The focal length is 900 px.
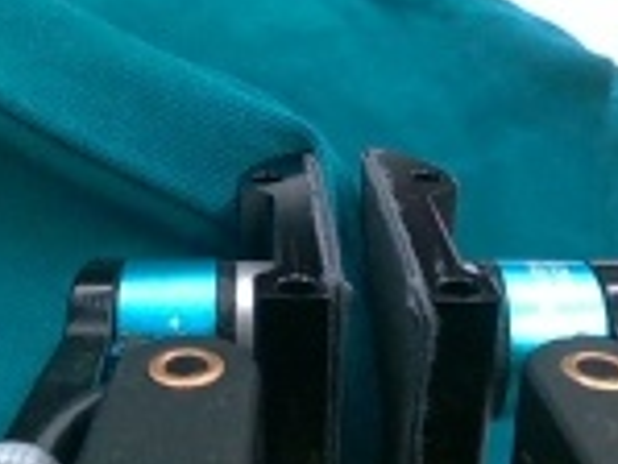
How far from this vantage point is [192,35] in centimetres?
22.3

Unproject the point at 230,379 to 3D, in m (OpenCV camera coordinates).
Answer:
(-0.006, 0.012, 0.071)

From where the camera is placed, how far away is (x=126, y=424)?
2.58 inches

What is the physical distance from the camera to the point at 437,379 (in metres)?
0.086

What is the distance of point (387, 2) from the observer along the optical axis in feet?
0.804

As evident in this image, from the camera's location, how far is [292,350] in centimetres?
8.6

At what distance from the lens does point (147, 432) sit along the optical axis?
0.065m

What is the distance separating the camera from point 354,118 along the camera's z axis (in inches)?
8.49

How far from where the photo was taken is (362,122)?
0.215 meters

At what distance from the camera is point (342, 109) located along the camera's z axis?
0.217 metres
